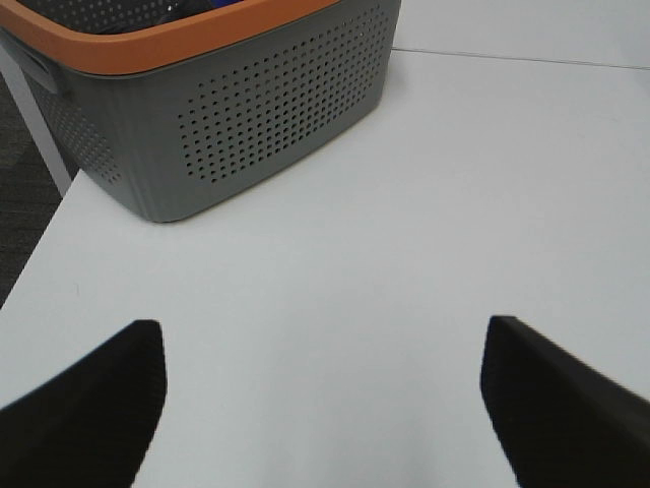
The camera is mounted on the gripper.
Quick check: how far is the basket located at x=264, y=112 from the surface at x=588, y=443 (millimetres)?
404mm.
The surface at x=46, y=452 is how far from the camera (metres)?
0.071m.
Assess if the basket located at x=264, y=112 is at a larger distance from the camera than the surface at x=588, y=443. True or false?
True.
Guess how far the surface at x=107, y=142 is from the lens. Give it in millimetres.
403mm.
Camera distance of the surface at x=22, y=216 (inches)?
56.5in.
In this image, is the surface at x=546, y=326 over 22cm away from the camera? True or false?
True.
